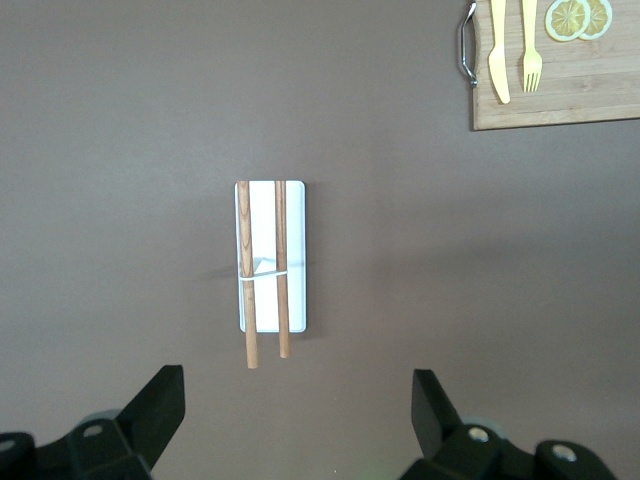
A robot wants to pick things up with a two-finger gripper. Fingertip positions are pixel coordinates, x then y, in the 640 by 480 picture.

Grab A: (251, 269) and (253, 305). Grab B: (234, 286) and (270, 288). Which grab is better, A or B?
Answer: B

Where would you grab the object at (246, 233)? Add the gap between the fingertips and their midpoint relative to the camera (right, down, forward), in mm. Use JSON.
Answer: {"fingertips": [[238, 276], [291, 247]], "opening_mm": 79, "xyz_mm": [-76, 23, 507]}

